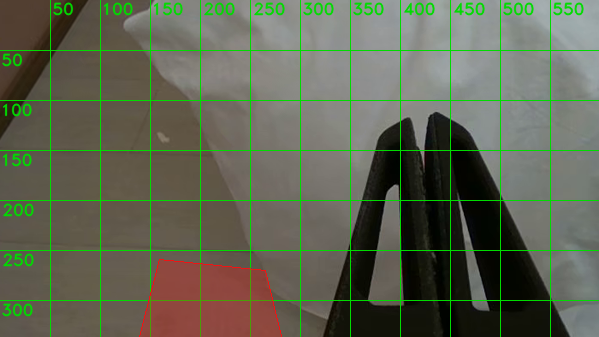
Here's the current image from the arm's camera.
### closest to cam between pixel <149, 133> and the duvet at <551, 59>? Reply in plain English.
I'd say the duvet at <551, 59>.

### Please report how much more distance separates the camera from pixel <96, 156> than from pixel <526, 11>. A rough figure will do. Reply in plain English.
72 cm farther.

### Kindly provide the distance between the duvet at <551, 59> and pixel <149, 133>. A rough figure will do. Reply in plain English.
My estimate is 88 cm.

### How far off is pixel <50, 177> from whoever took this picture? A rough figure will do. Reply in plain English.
Depth: 109 cm.

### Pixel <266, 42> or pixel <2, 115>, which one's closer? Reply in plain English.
I'd say pixel <266, 42>.

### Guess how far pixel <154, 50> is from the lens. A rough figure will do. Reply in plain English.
That's 53 cm.

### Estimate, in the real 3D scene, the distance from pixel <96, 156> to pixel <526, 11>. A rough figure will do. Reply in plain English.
roughly 91 cm

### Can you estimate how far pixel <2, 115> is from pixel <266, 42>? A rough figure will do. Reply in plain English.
Around 91 cm.

